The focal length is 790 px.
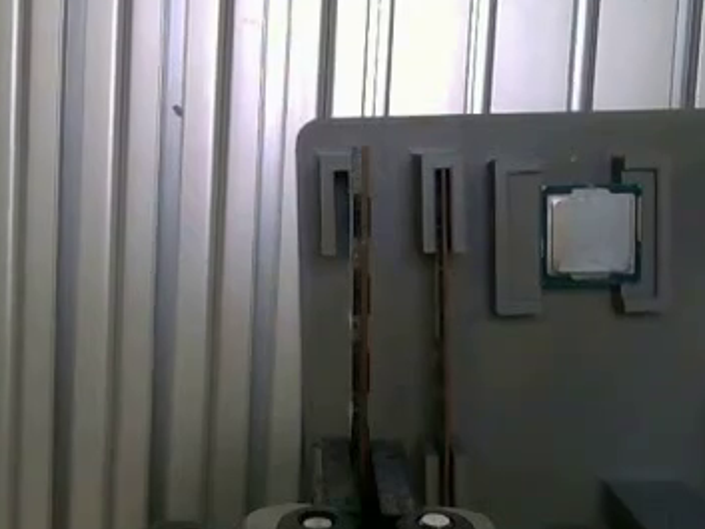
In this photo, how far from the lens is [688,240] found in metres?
0.304

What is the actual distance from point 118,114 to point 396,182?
0.109m

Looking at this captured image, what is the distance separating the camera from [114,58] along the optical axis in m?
0.293

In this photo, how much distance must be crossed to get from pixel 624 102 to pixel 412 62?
81mm

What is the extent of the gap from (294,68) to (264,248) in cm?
7.0

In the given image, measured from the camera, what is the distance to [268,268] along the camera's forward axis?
0.306m

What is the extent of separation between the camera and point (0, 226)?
300 millimetres

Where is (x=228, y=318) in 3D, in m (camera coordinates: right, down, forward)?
(-0.049, 0.021, 0.308)

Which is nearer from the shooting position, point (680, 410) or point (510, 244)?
point (510, 244)

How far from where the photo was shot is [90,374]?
310 mm

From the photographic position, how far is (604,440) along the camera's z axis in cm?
31.4

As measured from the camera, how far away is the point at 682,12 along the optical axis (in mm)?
300

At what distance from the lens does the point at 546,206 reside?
290 millimetres

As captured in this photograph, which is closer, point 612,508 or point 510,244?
point 510,244

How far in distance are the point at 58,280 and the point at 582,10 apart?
8.90 inches

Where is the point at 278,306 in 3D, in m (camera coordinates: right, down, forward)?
(-0.029, 0.016, 0.307)

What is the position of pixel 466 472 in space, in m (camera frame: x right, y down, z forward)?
(0.043, 0.079, 0.310)

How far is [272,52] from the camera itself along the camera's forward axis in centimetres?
29.5

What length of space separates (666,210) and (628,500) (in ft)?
0.351

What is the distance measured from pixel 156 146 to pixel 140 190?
18 millimetres
